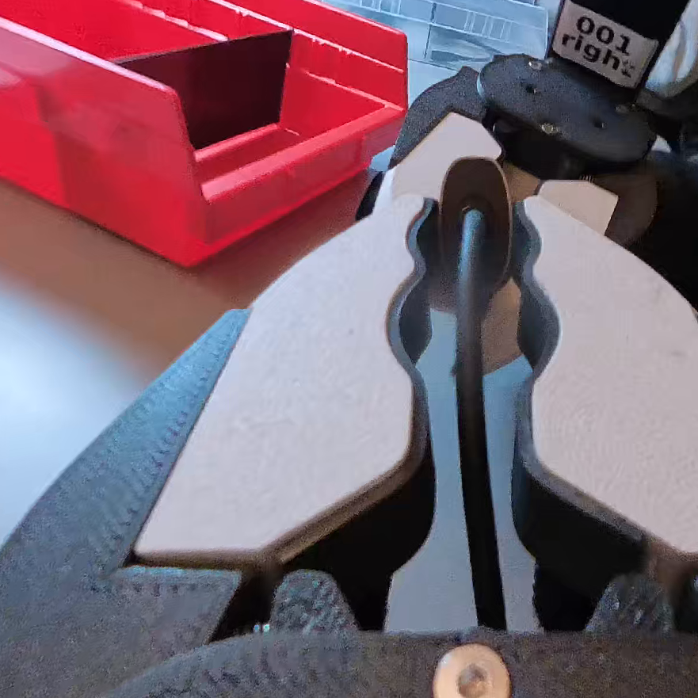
**Give the depth of pixel x=19, y=447 relative to the camera. (in cm) Just the number.**
27.5

**Camera distance of pixel x=647, y=298, in cm? Just the number.**
9.1

**Which is the more distant of pixel x=345, y=178 and pixel x=546, y=385?**
pixel x=345, y=178

**Depth reading at pixel x=388, y=101, in cm? Just the number.**
45.0

**Estimate the distance from the camera to pixel x=214, y=247. (in cm) Just the number.**
35.7

**Please estimate how far pixel x=345, y=178 lies from pixel x=546, y=385. (in cm) Just the number.**
38.3

**What distance separates pixel x=295, y=128 from the camera, in cm? Just the number.**
50.2

